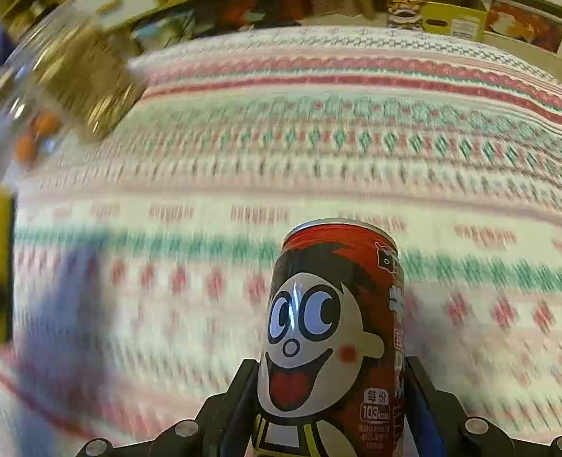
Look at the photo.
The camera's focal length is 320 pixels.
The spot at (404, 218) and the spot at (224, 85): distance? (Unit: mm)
~205 millimeters
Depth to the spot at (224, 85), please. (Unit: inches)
~11.0 inches
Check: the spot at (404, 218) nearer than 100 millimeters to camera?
No
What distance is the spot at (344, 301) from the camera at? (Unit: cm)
~9.2 centimeters
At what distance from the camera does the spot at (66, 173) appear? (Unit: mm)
~291 millimeters
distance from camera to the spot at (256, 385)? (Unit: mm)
~96 millimeters
